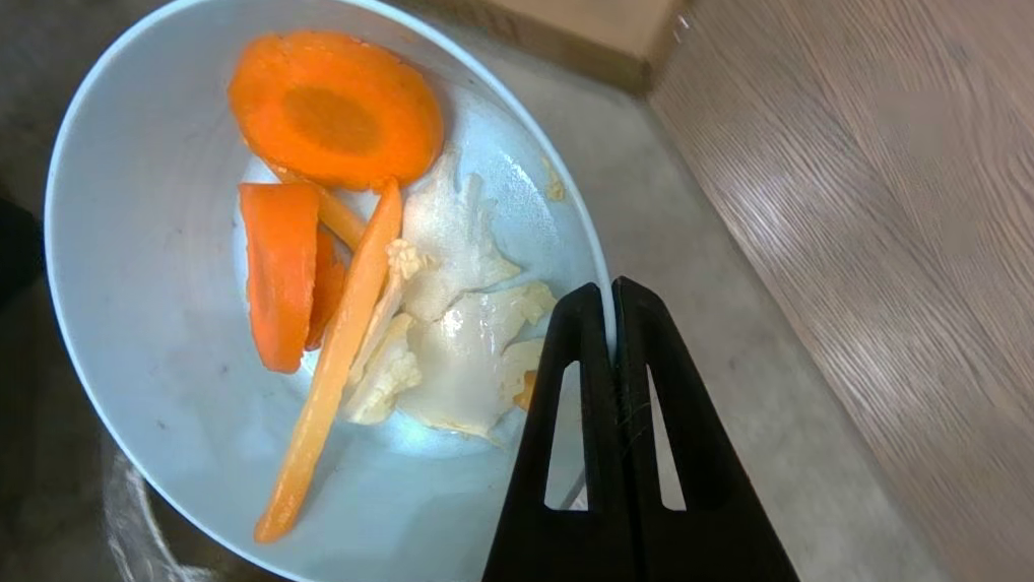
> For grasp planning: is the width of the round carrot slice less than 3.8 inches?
yep
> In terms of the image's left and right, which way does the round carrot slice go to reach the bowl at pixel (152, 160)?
left
